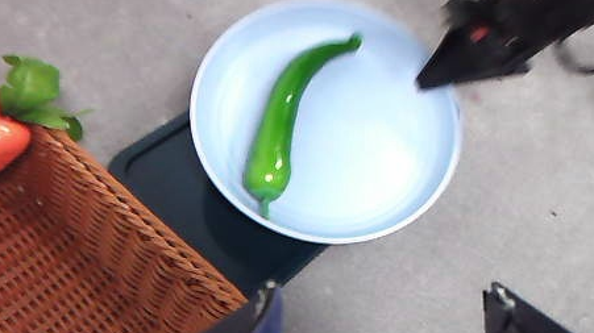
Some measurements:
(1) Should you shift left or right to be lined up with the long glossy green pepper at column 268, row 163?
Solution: left
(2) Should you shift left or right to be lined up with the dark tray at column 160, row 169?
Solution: left
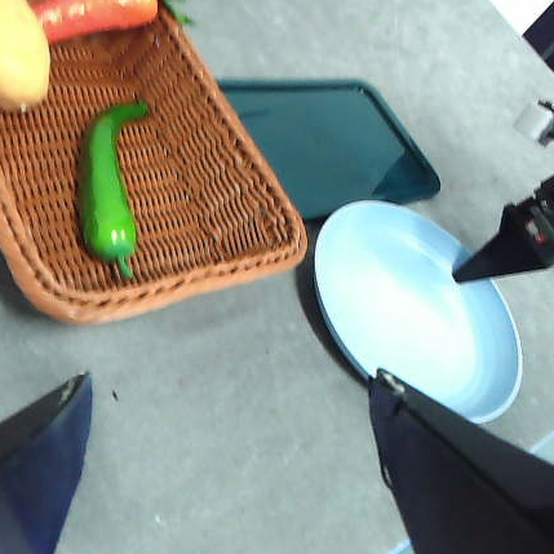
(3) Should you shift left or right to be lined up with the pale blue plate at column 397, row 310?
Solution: right
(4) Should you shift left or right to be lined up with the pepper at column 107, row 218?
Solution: left
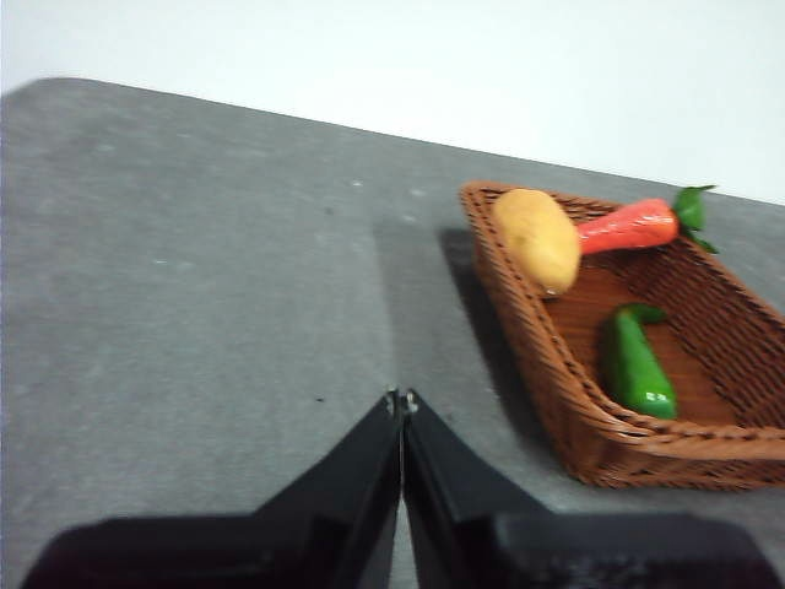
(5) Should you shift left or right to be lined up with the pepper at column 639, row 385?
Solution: right
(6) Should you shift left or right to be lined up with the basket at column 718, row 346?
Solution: right
